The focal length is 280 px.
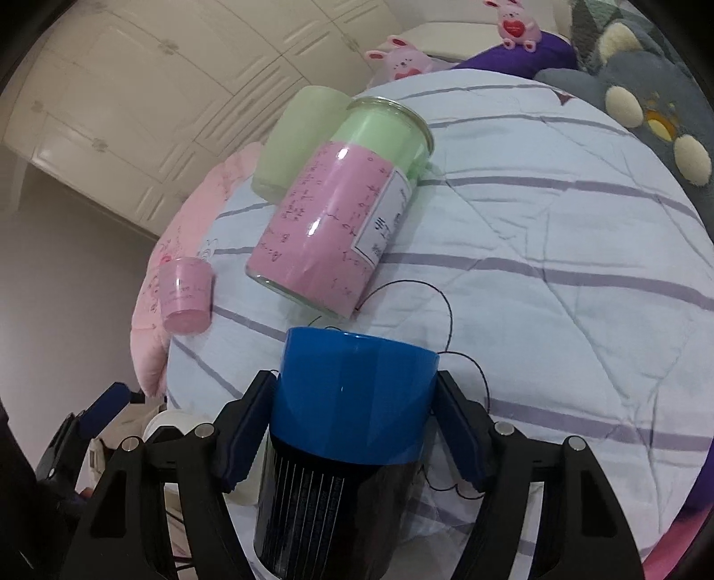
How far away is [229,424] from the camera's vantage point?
0.255ft

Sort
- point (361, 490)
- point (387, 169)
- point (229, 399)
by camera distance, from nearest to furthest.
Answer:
point (361, 490), point (387, 169), point (229, 399)

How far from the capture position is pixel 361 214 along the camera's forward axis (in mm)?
133

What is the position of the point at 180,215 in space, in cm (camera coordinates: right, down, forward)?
(-87.7, -46.8, 116.4)

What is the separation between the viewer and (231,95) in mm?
1206

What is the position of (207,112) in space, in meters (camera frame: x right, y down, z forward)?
(-0.902, -1.218, 1.231)

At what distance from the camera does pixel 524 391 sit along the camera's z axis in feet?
0.324

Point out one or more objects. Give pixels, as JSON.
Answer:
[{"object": "white cup", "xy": [170, 420]}]

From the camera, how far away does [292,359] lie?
9.6 cm

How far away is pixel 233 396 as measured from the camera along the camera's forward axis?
0.207 meters

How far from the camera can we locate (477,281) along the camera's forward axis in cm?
12.9

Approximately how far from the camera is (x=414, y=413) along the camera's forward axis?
0.091 metres

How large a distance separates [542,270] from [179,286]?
30.8 cm

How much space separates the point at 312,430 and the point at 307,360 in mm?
24

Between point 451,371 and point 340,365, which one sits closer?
point 340,365

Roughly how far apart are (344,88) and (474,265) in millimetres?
1908

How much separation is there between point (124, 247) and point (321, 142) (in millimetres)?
3429

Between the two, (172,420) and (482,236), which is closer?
(482,236)
